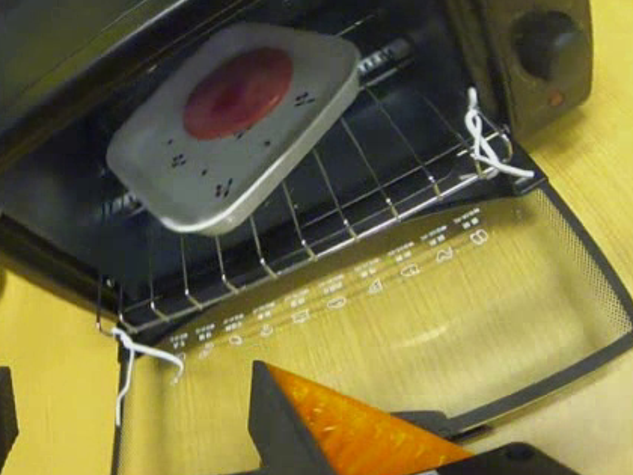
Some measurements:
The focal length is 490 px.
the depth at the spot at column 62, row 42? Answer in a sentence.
The depth of the spot at column 62, row 42 is 17.3 cm.
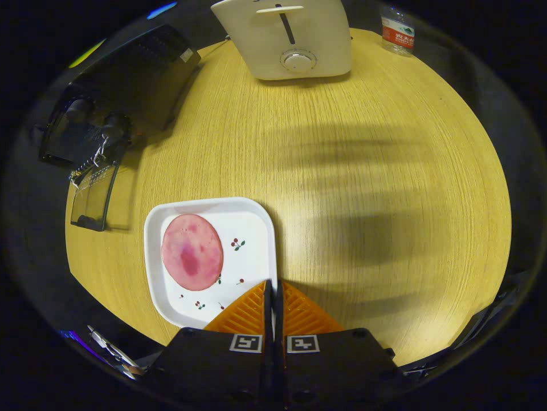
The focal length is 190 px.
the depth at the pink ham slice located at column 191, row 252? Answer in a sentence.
The depth of the pink ham slice located at column 191, row 252 is 16.9 cm.
